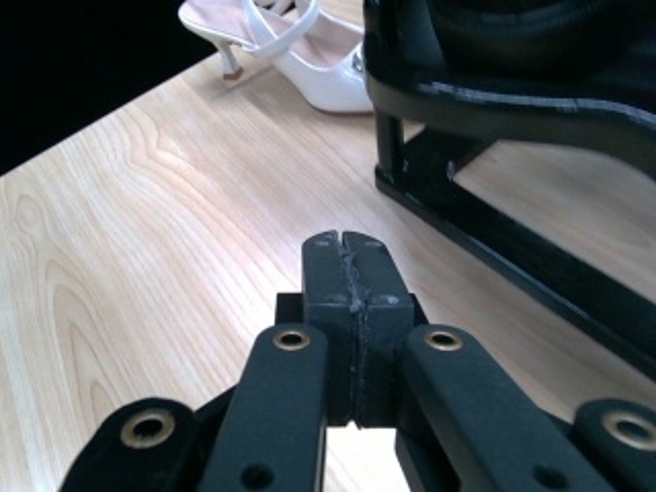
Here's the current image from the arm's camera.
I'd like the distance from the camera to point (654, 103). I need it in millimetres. 153
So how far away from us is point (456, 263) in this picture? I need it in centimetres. 26.0
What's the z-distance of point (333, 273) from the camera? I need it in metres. 0.089
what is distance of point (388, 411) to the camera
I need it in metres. 0.083
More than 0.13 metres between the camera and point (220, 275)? yes
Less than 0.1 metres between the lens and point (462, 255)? no
